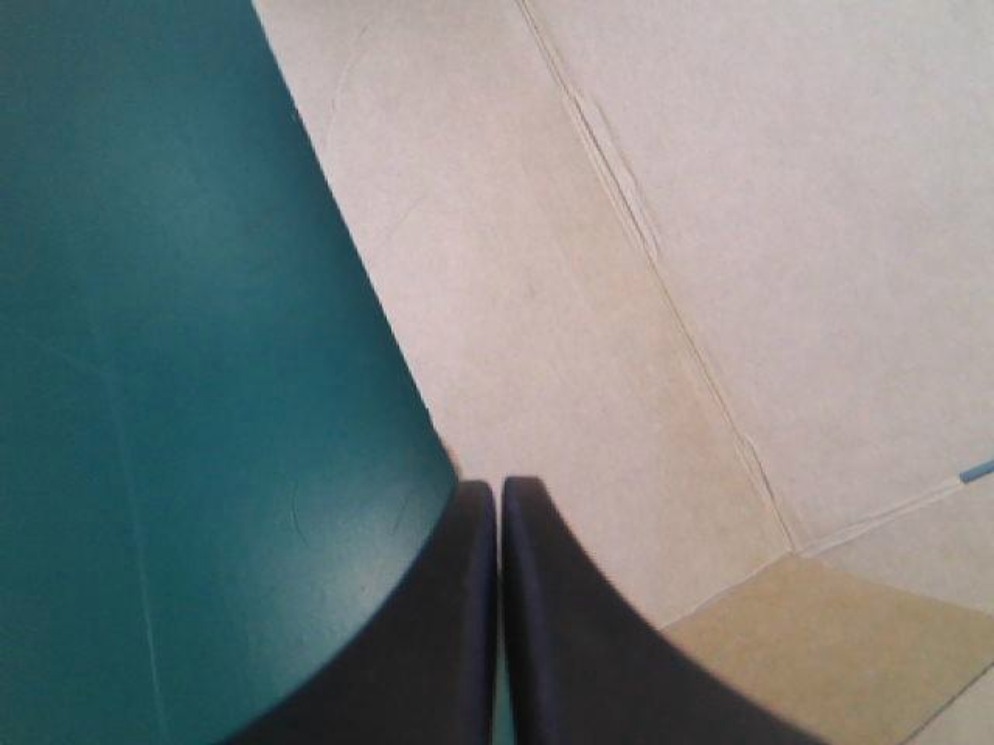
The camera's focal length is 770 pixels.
From the hand's current position, the teal-green cover at pixel (225, 472) is to the left.
